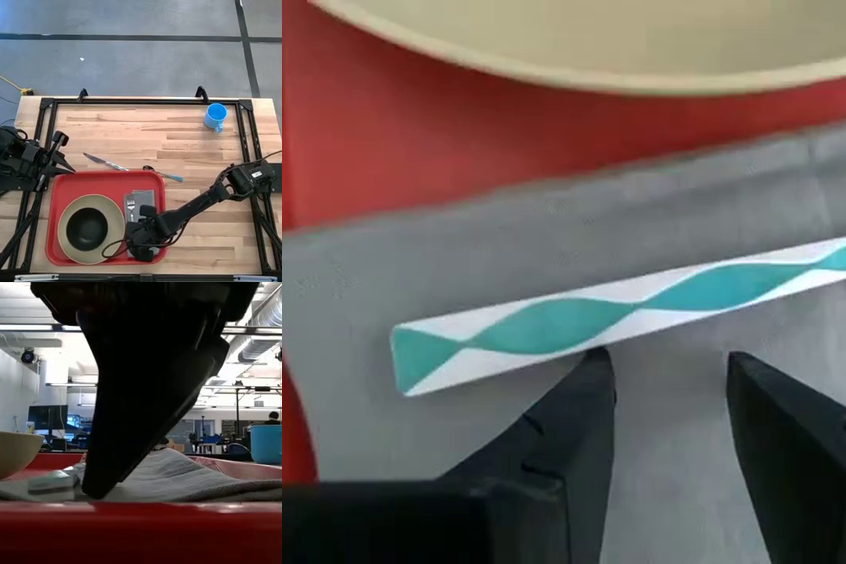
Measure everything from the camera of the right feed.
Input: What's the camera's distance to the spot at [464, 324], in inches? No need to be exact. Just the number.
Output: 4
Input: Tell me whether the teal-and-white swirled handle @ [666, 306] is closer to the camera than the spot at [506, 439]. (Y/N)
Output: N.
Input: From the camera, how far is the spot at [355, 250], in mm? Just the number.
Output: 119
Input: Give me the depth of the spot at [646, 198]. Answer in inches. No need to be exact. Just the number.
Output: 4
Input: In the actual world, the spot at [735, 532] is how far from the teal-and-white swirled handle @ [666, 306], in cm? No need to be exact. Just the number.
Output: 5
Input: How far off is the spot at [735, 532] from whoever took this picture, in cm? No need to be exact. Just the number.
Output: 11
